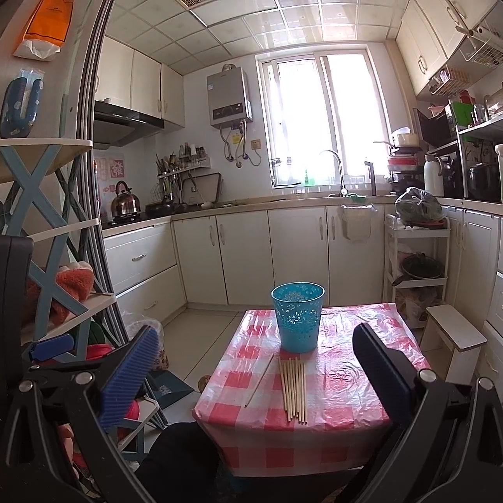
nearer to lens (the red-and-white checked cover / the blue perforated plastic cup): red-and-white checked cover
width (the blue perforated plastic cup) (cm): 11.1
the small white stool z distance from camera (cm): 69.6
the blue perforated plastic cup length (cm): 19.6
